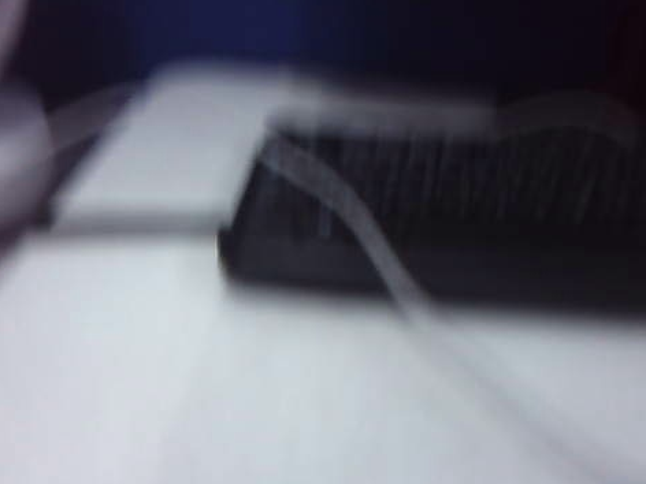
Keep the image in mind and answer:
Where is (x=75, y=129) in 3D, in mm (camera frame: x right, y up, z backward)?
(-175, 80, -464)

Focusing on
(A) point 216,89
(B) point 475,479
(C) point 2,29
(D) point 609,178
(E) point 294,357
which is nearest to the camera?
(B) point 475,479

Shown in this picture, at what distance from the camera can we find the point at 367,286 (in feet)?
0.903

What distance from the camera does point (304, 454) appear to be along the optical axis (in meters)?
0.219

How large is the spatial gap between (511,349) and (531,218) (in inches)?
2.50

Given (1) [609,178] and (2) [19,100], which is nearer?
(1) [609,178]

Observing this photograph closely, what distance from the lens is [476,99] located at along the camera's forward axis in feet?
1.741

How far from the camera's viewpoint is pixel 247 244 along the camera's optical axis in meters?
0.282

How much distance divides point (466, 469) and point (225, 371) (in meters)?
0.101

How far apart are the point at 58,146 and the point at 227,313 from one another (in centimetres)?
21.8

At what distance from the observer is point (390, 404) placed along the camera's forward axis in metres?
0.238

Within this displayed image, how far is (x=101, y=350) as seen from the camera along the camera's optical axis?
0.850 ft

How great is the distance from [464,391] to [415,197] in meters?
0.100

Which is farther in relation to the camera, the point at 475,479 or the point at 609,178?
the point at 609,178

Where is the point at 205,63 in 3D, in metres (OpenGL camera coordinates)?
(-0.100, 0.154, -0.554)

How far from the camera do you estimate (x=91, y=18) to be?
0.539 m

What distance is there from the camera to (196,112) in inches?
18.25

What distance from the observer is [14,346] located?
260 mm

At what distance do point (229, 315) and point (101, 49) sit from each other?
1.200ft

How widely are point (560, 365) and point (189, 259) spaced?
18.1 centimetres

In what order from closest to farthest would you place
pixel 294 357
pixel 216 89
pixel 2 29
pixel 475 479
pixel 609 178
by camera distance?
pixel 475 479
pixel 294 357
pixel 609 178
pixel 2 29
pixel 216 89

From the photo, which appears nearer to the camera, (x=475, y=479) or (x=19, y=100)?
(x=475, y=479)

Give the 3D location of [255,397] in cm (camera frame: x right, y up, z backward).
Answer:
(-2.6, -6.0, -24.0)
